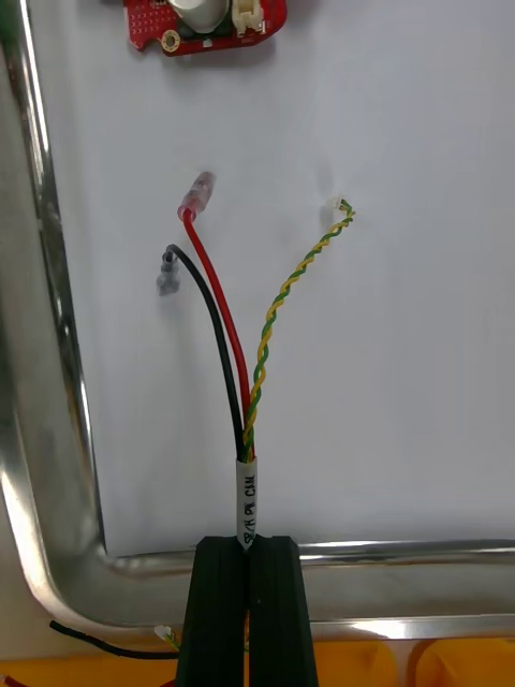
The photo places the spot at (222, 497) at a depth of 0.184 m.
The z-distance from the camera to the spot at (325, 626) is 0.166 m.
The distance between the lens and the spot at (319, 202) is 0.150 m.
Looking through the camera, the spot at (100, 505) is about 0.185 m away.
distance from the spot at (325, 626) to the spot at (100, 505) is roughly 0.106 m
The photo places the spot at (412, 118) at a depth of 0.143 m.
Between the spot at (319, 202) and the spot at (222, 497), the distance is 0.127 m.
